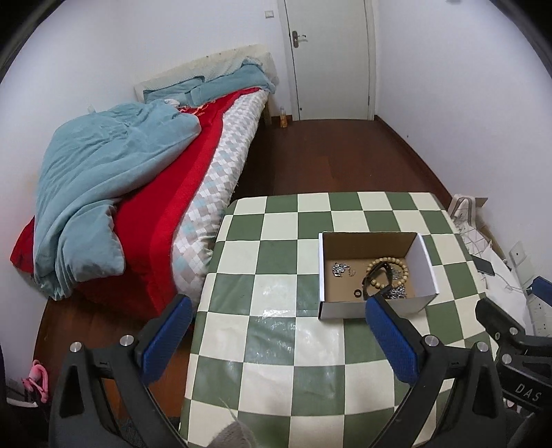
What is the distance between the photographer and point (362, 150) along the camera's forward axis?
1507 millimetres

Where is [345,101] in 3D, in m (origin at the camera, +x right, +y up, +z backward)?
(0.722, 1.409, -1.847)

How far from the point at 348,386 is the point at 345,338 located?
76mm

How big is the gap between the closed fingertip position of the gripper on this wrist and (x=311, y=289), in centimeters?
22.5

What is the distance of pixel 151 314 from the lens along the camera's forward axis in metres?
0.50

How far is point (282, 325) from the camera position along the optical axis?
30.5 cm

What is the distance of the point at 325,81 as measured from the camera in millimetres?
1706

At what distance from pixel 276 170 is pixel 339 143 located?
2.095 feet

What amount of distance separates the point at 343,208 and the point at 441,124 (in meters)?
1.16

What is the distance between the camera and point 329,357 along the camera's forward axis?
0.859 ft

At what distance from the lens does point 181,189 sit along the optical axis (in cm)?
51.3

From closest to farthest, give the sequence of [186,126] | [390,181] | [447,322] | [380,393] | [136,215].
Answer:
[380,393] → [447,322] → [136,215] → [186,126] → [390,181]

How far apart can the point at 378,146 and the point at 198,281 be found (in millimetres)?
1733

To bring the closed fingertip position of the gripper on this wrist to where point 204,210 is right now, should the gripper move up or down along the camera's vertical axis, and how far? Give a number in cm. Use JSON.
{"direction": "up", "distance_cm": 9.2}

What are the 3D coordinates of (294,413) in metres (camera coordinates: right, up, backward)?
(0.023, -0.245, -0.211)

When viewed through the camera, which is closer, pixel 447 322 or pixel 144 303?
pixel 447 322

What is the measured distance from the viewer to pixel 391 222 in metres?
0.42

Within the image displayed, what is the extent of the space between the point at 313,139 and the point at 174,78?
5.283 ft

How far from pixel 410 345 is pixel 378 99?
243.0cm

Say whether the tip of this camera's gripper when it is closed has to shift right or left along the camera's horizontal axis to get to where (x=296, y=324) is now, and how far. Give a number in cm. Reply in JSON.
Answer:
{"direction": "right", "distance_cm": 2.8}

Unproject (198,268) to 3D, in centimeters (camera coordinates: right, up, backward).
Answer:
(-16.4, -7.2, -41.3)

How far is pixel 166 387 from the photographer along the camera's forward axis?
577mm

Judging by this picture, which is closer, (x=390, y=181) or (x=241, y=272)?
(x=241, y=272)

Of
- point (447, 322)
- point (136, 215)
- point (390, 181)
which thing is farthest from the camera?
point (390, 181)

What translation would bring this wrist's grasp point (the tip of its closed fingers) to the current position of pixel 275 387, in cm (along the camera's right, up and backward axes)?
(-0.4, -18.1, -11.0)

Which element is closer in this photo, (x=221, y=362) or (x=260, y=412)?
(x=260, y=412)

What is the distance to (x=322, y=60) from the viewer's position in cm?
153.1
